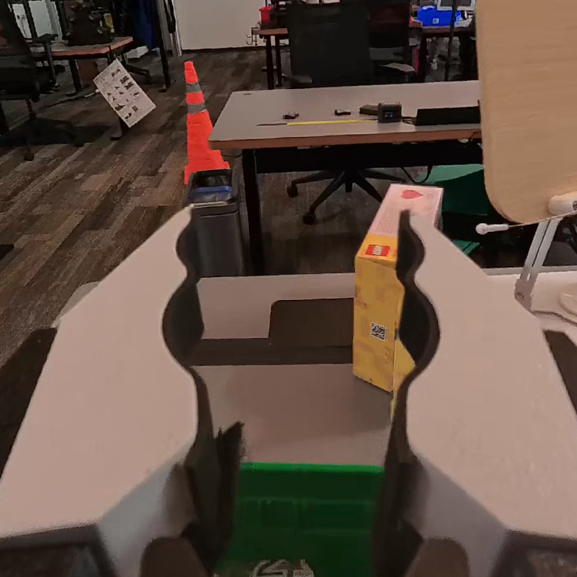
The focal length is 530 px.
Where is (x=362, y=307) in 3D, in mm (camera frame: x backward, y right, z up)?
(-496, 69, -15)

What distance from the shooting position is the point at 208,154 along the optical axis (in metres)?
3.211

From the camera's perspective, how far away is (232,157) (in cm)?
365.7

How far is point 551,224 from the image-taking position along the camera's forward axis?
21.25 inches

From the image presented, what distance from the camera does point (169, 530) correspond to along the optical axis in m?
0.072

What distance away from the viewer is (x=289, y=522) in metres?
0.352

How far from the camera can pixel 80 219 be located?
9.606ft

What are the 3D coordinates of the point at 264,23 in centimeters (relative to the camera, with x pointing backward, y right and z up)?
(-393.3, -19.1, 204.5)

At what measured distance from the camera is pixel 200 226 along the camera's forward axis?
6.771 ft

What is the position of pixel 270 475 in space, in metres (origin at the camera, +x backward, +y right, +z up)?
(-0.335, -0.012, -0.114)

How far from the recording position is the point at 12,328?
205.0 centimetres

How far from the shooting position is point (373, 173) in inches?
109.75
